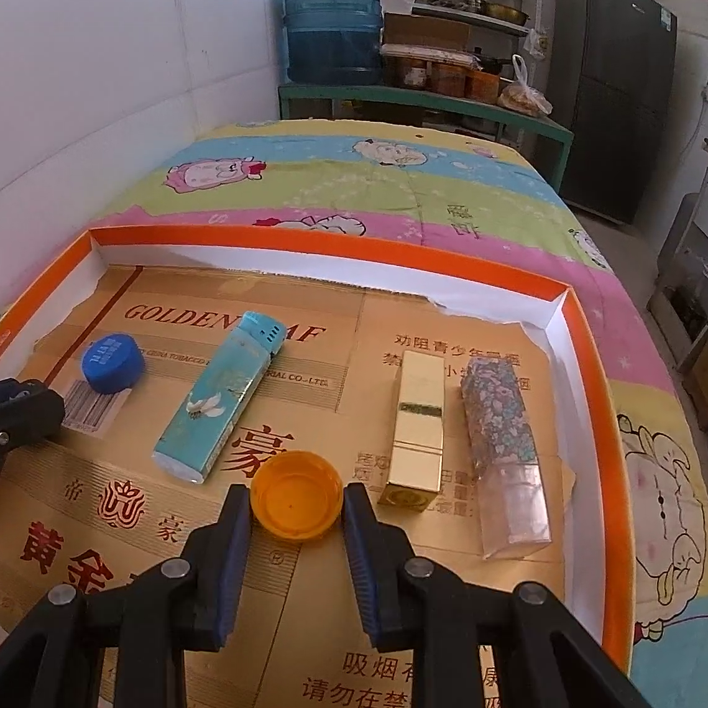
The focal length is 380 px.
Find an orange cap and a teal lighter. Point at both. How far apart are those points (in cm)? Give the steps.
Orange cap: pixel (297, 490), depth ≈ 12.3 cm
Teal lighter: pixel (207, 414), depth ≈ 14.1 cm
Gap across the image ≈ 4.1 cm
Depth gap = 14.1 − 12.3 = 1.8 cm
Straight-line distance = √(gap across the image² + depth gap²) = √(4.1² + 1.8²) = 4.5 cm
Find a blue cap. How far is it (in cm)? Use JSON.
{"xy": [114, 362], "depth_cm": 15.9}
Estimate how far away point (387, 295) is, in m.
0.20
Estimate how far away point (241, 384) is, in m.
0.15
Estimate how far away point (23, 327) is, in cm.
17.9
